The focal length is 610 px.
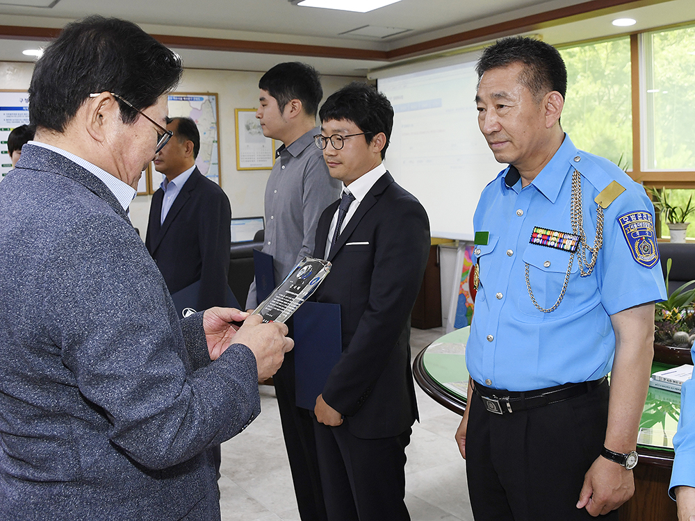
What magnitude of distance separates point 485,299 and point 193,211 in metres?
1.63

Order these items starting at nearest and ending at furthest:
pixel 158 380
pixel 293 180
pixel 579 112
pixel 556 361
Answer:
pixel 158 380, pixel 556 361, pixel 293 180, pixel 579 112

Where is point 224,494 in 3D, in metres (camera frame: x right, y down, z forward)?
(-0.58, 1.11, 2.91)

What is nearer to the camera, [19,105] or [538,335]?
[538,335]

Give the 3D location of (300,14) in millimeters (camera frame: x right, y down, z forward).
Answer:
(-383, -2010, 5006)

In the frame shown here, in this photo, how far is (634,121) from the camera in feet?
17.1

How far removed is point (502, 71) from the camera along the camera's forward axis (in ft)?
4.88

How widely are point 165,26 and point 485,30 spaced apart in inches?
110

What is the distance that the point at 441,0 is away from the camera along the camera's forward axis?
187 inches

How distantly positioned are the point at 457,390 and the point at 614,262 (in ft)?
2.19

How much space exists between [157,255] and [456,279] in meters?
3.57

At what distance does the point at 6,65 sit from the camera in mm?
5767

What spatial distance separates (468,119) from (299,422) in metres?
4.18

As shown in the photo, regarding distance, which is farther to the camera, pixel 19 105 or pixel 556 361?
pixel 19 105

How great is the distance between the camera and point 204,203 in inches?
110

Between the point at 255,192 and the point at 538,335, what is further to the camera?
the point at 255,192

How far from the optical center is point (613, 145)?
543cm

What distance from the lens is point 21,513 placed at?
96cm

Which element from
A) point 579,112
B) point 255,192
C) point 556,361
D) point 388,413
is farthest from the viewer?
point 255,192

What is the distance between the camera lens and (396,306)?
6.16 feet

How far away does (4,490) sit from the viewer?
3.26ft

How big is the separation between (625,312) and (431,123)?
16.5 feet

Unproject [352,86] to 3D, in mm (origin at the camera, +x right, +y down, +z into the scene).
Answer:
(18, -616, 2172)
